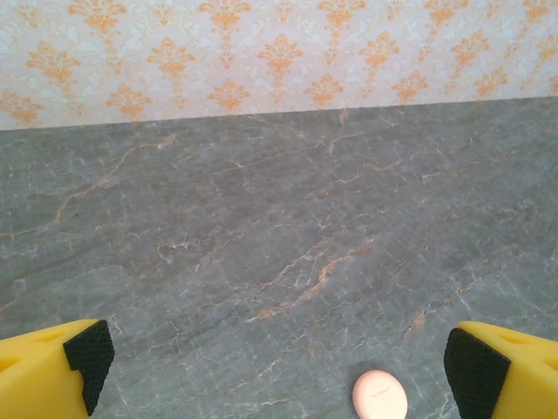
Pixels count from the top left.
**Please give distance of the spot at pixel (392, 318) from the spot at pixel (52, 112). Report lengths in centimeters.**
About 52.0 centimeters, straight-line.

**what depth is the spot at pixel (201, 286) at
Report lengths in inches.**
14.9 inches from the camera.

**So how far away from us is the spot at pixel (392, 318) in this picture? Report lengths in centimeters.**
37.1 centimeters.

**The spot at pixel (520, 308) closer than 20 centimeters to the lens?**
no

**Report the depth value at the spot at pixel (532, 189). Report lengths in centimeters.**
48.6 centimeters.

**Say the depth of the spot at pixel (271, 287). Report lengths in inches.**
Depth: 15.0 inches.

